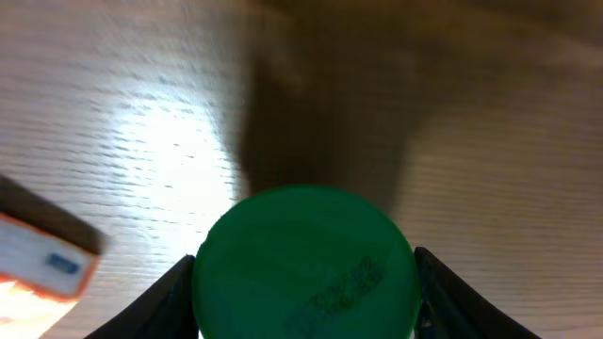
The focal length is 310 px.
What's the depth to the spot at (x=484, y=36)? -> Close to 11.0 centimeters.
What is the distance between the spot at (x=167, y=91) and the spot at (x=484, y=36), measured point to point? -> Close to 11.5 centimeters.
Between the spot at (x=220, y=85) and the spot at (x=405, y=198), how far is it? -> approx 9.6 centimeters
Tell me the distance from the viewpoint to the spot at (x=409, y=260). -> Estimated at 7.7 centimeters.
The spot at (x=405, y=198) — depth? -> 14.3 centimeters from the camera.
Does the camera see the spot at (x=220, y=85) at a greater distance than the spot at (x=403, y=320)? Write 1 for yes and 0 for no. -> 1
Let me know the depth of the spot at (x=285, y=275). -> Close to 7.3 centimeters.
Find the distance between the spot at (x=285, y=275) and the spot at (x=409, y=260). -> Just about 3.1 centimeters.
